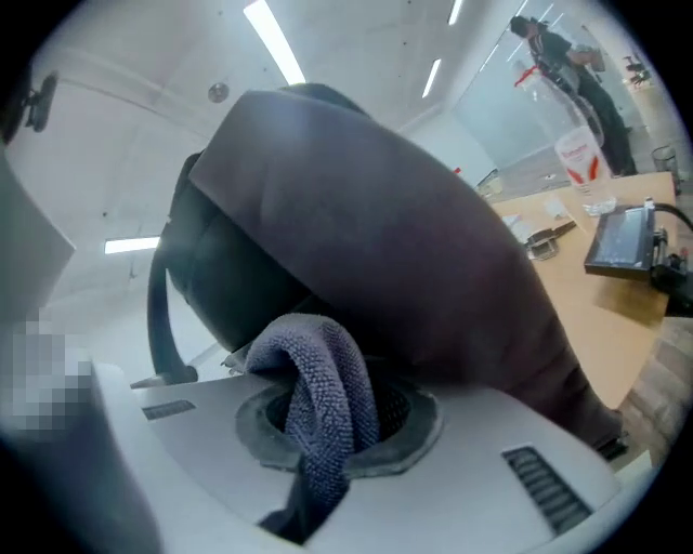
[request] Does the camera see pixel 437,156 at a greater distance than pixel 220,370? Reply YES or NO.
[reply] YES
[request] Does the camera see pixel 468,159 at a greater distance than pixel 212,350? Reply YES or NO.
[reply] YES
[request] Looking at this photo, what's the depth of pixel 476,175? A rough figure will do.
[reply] About 3.7 m
